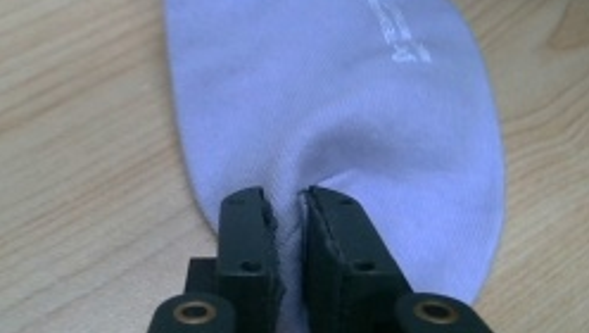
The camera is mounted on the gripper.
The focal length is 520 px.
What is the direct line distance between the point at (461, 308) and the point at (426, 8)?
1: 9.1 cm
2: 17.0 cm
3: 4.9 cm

1

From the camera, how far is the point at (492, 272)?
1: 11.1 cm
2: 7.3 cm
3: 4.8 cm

1

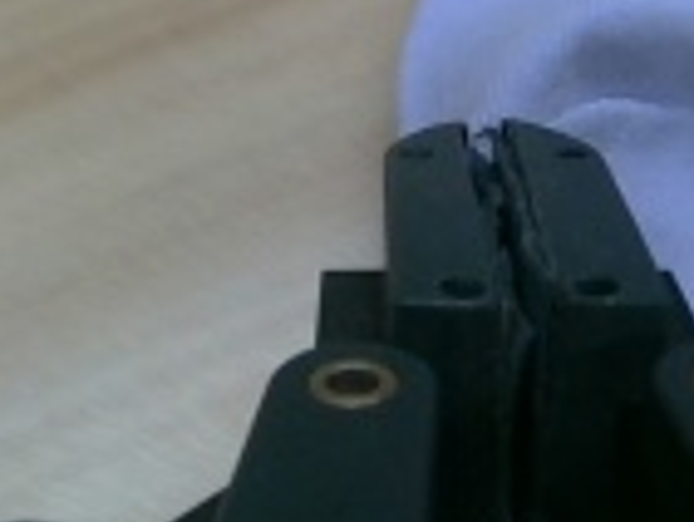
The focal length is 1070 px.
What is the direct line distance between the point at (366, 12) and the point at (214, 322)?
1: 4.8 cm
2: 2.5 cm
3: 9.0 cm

1

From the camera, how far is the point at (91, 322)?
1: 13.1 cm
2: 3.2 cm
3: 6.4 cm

1

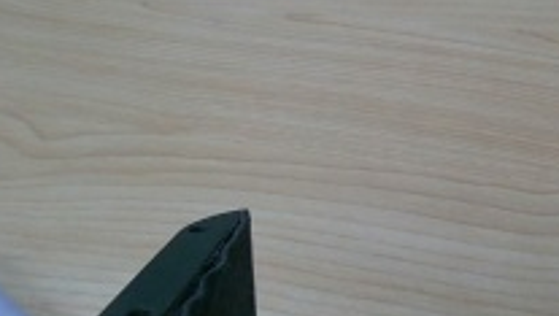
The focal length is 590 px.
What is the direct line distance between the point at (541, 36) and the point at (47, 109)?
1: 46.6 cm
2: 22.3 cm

2

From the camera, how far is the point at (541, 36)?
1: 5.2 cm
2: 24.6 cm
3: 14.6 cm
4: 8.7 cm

2

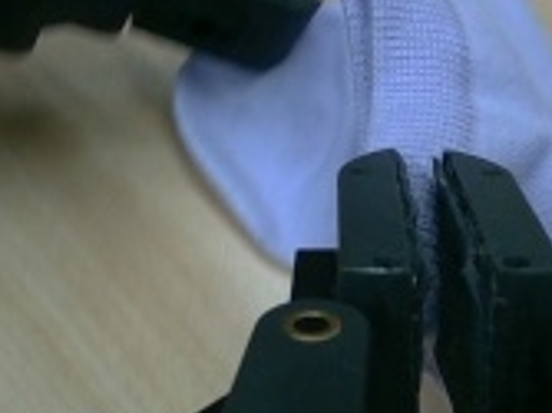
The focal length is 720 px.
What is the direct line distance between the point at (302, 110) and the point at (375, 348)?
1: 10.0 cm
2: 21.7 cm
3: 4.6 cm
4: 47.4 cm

1

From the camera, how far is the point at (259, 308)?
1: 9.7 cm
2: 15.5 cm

2

